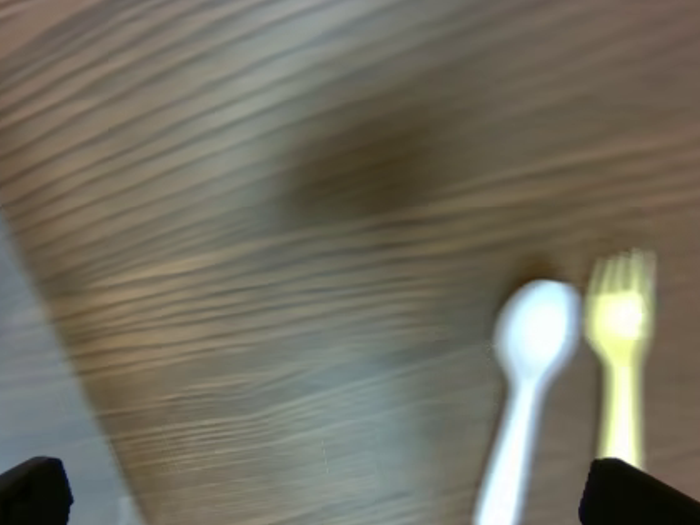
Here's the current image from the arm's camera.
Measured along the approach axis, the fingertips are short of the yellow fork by 15 cm.
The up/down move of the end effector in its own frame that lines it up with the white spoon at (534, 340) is 5 cm down.
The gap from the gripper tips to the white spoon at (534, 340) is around 19 cm.
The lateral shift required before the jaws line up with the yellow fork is 14 cm right.
